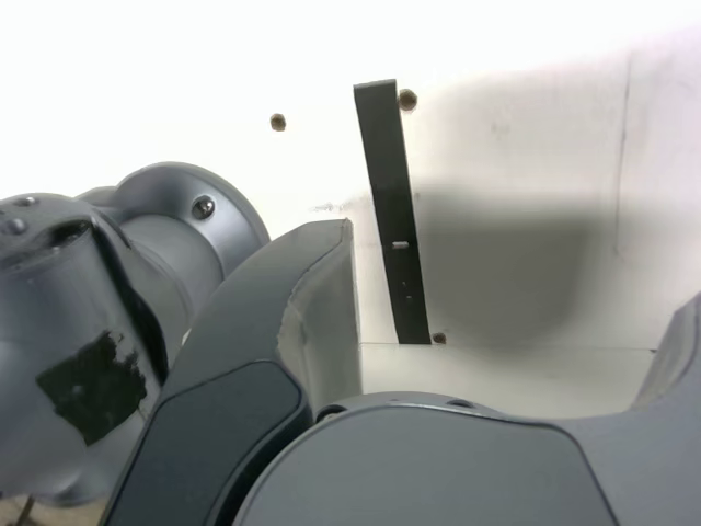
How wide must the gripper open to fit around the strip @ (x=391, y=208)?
about 1.9 cm
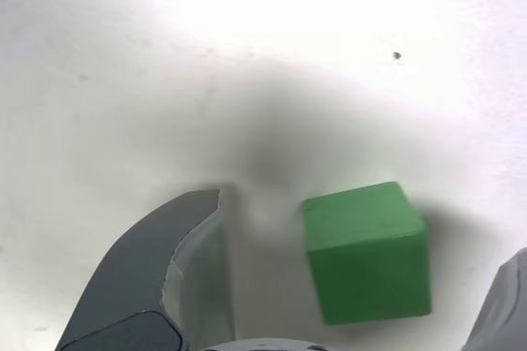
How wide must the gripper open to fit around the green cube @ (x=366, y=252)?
about 3.9 cm
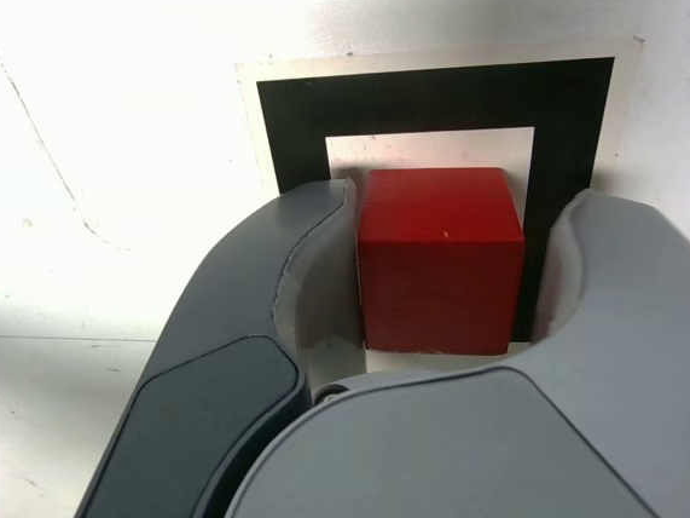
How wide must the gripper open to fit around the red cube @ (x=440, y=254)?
about 4.0 cm
